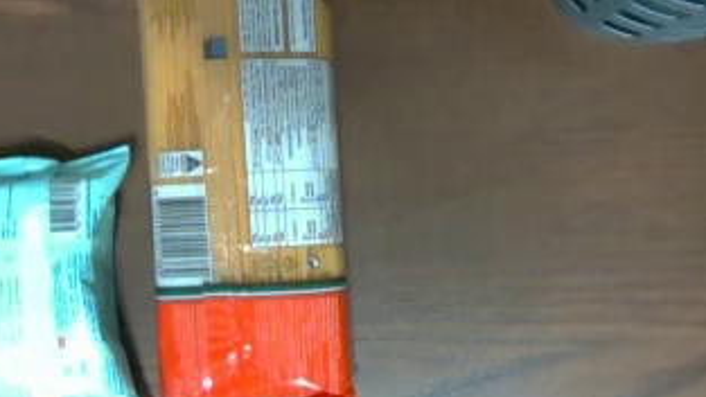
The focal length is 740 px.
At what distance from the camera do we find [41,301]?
1.032 feet

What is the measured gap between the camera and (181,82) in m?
0.320

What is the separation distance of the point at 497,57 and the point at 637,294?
13.3 centimetres

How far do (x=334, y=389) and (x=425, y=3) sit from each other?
0.184 metres

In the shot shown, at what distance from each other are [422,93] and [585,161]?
0.278ft

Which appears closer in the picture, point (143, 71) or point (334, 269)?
point (334, 269)

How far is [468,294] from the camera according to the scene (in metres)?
0.348

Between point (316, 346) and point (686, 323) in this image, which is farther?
point (686, 323)

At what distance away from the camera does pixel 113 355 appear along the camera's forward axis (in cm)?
32.4

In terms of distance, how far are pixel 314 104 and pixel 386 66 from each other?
0.162 feet

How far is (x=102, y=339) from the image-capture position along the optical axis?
0.321 m

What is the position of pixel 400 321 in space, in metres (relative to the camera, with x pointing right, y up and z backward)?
(0.023, -0.059, -0.347)

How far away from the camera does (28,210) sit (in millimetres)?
317

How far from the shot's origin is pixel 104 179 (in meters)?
0.329

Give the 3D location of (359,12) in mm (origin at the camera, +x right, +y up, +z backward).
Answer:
(4, 87, -353)

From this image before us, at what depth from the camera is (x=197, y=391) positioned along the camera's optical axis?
323 mm
